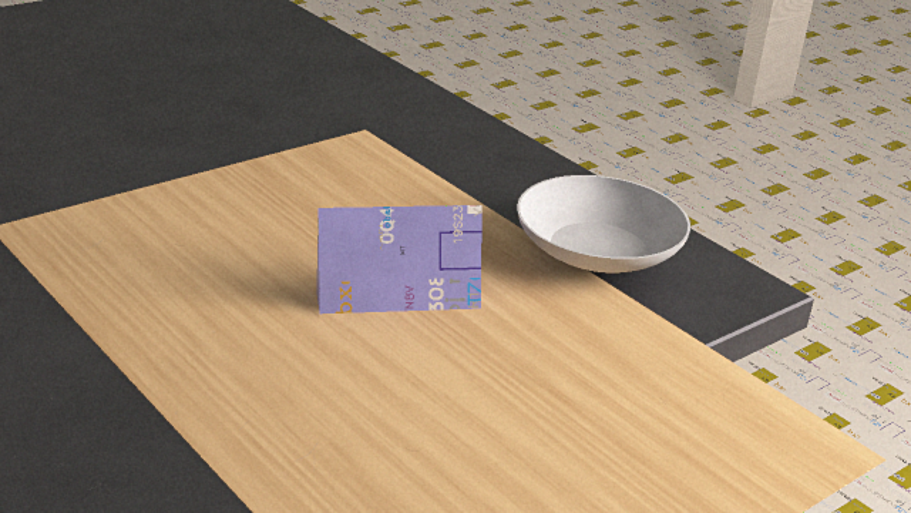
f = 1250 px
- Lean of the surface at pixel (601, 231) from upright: 90 degrees
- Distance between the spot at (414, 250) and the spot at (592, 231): 7.1 in
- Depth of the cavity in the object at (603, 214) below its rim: 1.1 in
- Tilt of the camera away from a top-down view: 60 degrees
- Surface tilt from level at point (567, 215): 32 degrees
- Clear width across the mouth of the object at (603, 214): 5.1 in
